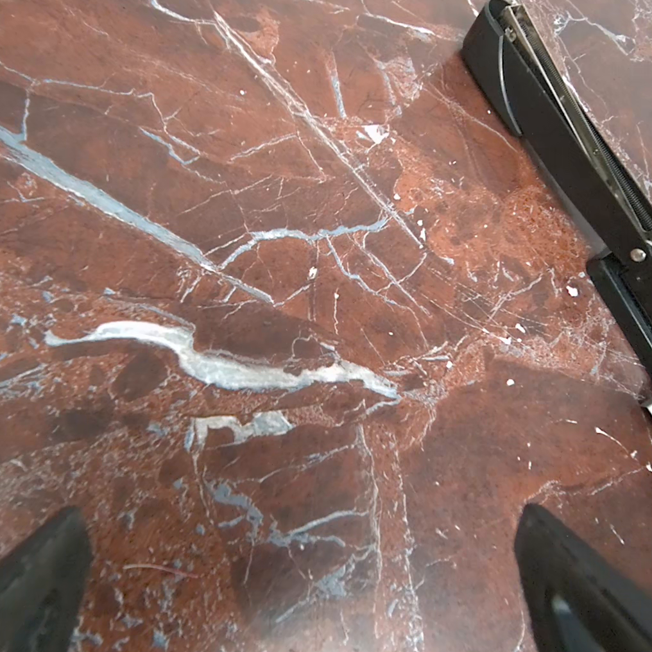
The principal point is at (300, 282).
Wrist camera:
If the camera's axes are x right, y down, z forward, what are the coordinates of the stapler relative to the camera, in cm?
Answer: (13.7, -7.3, 21.8)
